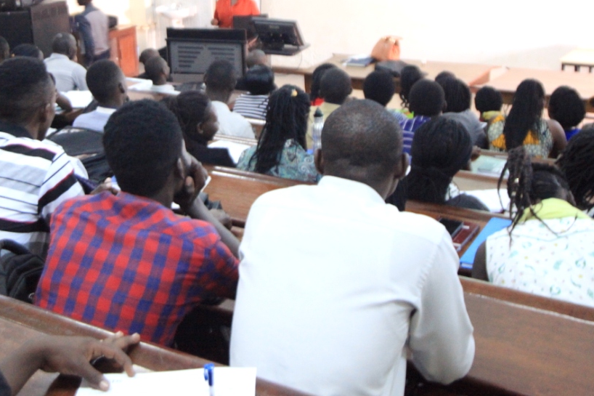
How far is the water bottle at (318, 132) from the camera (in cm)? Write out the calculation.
Edge pixels: (319, 107), (315, 153)
Actual size ≈ 19.3 cm
Size in the image = sqrt((319 - 315)^2 + (153 - 107)^2) = 46 px
Focal length ≈ 800 px
Distance = focal length * actual size / size in the image = 800 * 19.3 / 46 = 335.7 cm
